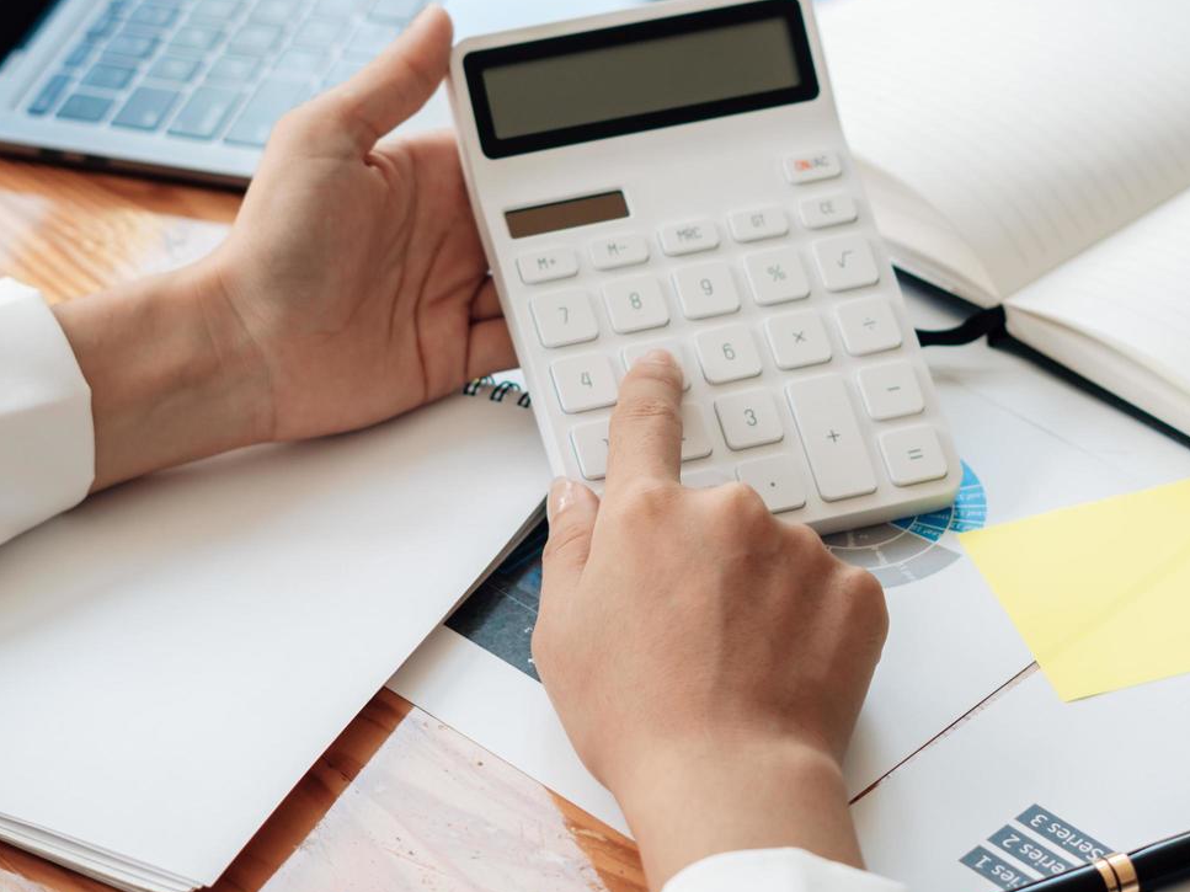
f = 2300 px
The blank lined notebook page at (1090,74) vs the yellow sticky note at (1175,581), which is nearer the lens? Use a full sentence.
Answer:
Depth-wise, of the blank lined notebook page at (1090,74) and the yellow sticky note at (1175,581), the nearer is the yellow sticky note.
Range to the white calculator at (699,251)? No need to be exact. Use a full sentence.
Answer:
The white calculator at (699,251) appears at a camera distance of 63 centimeters.
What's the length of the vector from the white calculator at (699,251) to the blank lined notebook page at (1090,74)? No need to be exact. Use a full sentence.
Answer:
Going straight from the white calculator at (699,251) to the blank lined notebook page at (1090,74) covers 15 centimeters.
